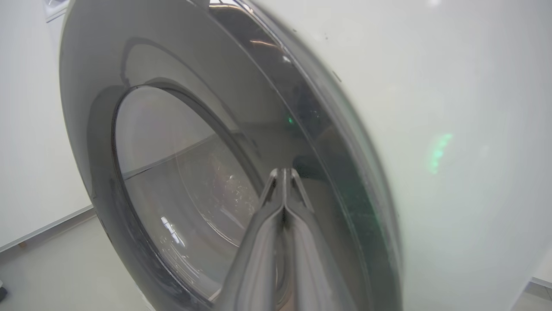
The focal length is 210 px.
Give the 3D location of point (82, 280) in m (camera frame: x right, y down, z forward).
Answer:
(-0.585, 0.377, 0.608)

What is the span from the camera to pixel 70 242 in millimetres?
731

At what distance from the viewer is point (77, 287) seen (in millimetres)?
587

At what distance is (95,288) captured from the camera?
1.934 ft

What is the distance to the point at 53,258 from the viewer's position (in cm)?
66.2

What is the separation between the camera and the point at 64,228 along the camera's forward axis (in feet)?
2.580

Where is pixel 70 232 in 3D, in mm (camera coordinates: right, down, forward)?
(-781, 292, 769)

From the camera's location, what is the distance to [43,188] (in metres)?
0.694

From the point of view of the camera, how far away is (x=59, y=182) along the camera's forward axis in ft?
2.407

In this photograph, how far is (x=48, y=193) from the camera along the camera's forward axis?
70.9 centimetres

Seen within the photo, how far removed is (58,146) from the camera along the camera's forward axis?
2.303 feet
